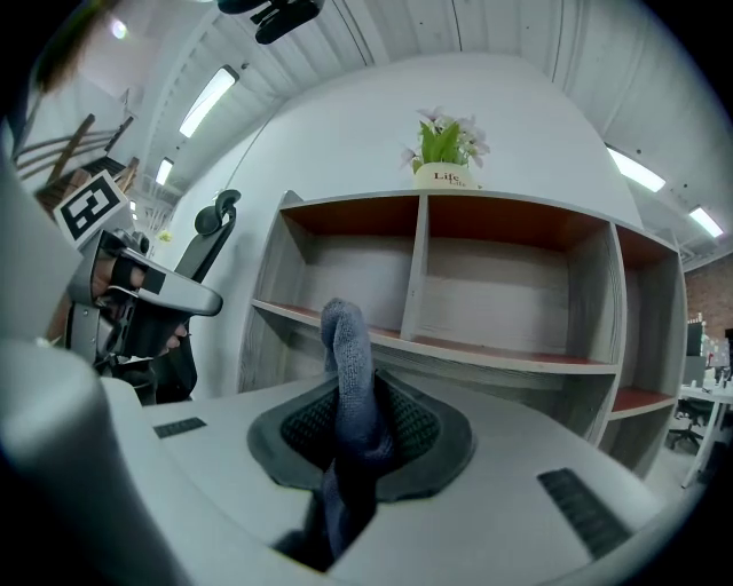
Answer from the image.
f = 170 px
Q1. Camera-to-cloth @ <349, 378> range? Answer in a sentence.
A1. Looking through the camera, the cloth @ <349, 378> is about 3.3 in away.

Q2. How far are the surface at <220, 213> and the cloth @ <349, 378> from each other? Tell me briefly.
A2. Straight-line distance, the surface at <220, 213> to the cloth @ <349, 378>: 27.8 in.

Q3. What's the spatial distance between the surface at <250, 189> and the surface at <409, 284>? Answer in a sentence.
A3. The surface at <250, 189> and the surface at <409, 284> sit about 38.5 in from each other.

Q4. closer to camera: the surface at <250, 189> or the surface at <286, 235>? Answer in a sentence.
A4. Of the surface at <250, 189> and the surface at <286, 235>, the one in front from the camera's view is the surface at <286, 235>.

